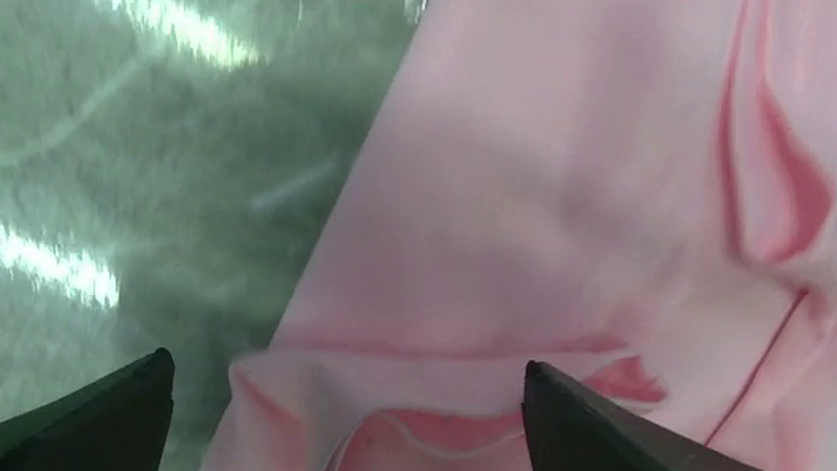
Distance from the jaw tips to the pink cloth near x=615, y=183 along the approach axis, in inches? It's 2.4 inches.
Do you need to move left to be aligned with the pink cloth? No.
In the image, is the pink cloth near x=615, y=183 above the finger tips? Yes.
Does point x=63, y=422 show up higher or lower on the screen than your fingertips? Point x=63, y=422 is lower in the image.
